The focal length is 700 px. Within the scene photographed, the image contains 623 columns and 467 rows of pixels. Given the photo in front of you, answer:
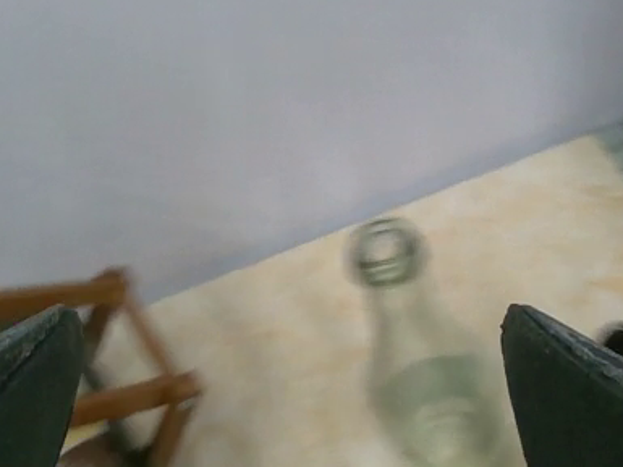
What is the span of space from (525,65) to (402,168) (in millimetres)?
144

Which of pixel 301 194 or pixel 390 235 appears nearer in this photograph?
pixel 390 235

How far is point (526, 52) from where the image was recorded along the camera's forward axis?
0.594 meters

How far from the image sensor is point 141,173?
23.21 inches

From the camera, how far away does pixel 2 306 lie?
0.457 m

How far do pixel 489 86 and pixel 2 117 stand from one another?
398mm

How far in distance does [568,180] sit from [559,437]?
1.877 ft

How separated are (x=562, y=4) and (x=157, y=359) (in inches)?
16.50

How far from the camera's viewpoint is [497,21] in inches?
22.03

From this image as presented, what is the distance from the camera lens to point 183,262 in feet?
2.257

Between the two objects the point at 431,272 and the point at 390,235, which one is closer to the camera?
the point at 390,235

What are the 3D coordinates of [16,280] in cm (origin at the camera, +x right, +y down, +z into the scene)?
(-27.4, 4.3, 65.0)

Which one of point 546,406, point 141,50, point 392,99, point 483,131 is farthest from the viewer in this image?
point 483,131

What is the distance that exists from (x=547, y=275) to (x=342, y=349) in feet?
0.617

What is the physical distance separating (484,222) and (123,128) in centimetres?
33.1

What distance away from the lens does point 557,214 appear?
0.631 metres

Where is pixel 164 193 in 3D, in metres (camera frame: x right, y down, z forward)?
(-0.129, -0.036, 0.612)

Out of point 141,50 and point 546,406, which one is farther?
point 141,50

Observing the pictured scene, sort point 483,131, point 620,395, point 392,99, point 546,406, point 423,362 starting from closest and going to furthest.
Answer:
point 620,395
point 546,406
point 423,362
point 392,99
point 483,131

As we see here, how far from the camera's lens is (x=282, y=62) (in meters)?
0.537

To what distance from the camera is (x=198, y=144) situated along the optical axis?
1.904 feet

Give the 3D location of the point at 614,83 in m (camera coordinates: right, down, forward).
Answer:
(0.282, -0.140, 0.646)

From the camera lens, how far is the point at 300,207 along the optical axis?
67.0 centimetres
